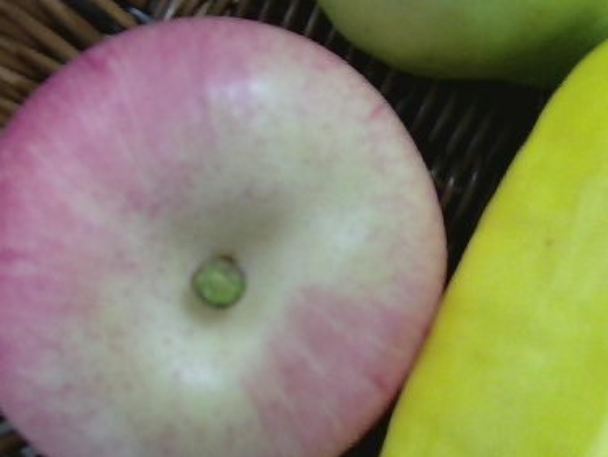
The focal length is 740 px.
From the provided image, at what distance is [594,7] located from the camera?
14.6 cm

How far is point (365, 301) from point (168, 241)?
0.03 meters

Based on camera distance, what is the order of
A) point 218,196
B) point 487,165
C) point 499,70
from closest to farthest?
point 218,196
point 499,70
point 487,165

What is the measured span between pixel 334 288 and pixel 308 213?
13mm

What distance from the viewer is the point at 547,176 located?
12.8cm

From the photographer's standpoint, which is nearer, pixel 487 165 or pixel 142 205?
pixel 142 205

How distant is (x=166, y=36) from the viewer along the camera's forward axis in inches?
4.92

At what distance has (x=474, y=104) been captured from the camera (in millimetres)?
196

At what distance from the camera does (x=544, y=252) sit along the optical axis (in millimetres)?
121

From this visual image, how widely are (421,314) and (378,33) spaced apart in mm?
64

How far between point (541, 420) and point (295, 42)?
0.243 feet

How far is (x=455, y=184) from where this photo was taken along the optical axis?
19.7 centimetres

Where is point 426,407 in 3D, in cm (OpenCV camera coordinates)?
(2.1, 3.1, 12.4)

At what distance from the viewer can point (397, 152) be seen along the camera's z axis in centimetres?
12.9

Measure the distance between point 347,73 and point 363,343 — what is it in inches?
1.82

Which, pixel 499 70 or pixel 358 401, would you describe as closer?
pixel 358 401

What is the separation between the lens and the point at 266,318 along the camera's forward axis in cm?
11.9

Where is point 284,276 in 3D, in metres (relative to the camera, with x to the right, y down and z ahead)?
(-0.003, 0.008, 0.119)

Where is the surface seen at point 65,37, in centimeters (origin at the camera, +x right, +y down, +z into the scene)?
(-5.2, -4.1, 16.8)

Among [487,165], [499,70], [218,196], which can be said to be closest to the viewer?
[218,196]

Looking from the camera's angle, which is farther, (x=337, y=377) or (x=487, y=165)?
(x=487, y=165)

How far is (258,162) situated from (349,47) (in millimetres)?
83

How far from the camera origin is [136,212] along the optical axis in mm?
118
